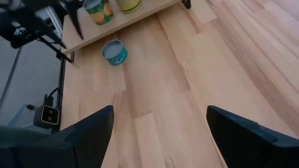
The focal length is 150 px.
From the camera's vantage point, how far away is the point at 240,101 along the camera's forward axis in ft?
0.906

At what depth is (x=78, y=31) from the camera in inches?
12.63

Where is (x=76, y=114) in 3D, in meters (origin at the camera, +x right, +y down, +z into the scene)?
(-0.182, 0.075, 0.384)

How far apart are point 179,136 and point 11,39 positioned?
2.522 ft

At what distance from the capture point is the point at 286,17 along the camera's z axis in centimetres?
32.4

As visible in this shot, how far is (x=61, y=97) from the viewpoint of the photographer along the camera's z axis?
429 millimetres

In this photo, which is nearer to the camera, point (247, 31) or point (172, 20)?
point (247, 31)

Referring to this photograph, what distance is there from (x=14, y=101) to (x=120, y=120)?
220.9cm

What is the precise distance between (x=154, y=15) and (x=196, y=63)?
8.91 inches

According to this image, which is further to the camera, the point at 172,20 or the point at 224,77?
the point at 172,20

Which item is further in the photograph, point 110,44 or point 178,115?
point 110,44

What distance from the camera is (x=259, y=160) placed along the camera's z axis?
0.064m

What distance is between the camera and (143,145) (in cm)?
29.6

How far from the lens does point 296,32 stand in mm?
302

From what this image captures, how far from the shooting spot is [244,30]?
34.2 cm

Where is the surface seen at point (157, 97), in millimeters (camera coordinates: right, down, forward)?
(20, 26, 334)

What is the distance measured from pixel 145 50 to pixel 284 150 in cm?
37.8

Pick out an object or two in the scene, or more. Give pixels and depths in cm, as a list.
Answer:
- teal tuna can (114, 51): 40.7 cm
